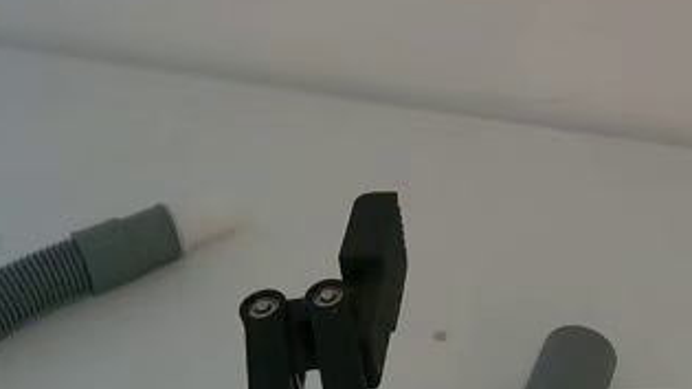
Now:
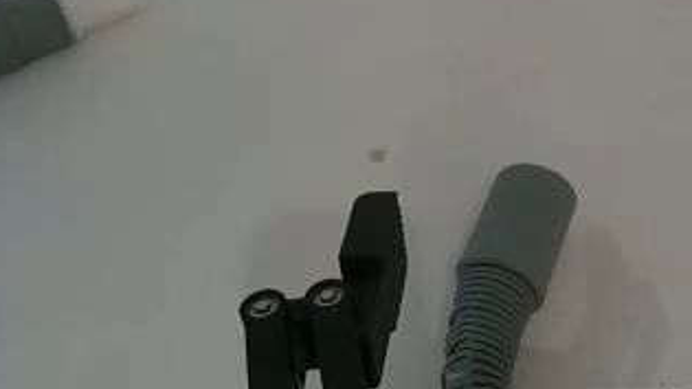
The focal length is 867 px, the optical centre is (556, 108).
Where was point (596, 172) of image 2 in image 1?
[636, 341]
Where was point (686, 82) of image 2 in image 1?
out of view
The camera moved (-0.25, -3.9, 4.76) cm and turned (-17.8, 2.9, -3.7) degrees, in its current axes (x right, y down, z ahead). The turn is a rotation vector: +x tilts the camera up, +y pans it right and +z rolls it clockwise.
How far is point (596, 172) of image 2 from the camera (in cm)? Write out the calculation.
In image 1: (636, 341)
Lens distortion: small
Without the rotation = (636, 341) rotated by (17.8, -2.9, 3.7) degrees = (584, 69)
Parallax in y = 69 - 172 = -103 px
Pixels from centre = 69 - 108 = -39 px
Depth = (focal length × move down - pixels from centre × move ahead) / parallax = (867 × (-3.9) - (-39) × 4.76) / (-103) = (-3381.3 - (-185.64)) / (-103) = -3195.66 / (-103) = 31.0 cm
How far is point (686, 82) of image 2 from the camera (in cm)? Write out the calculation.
In image 1: out of view, so can't triangulate
Estimated depth ≈ 34.6 cm
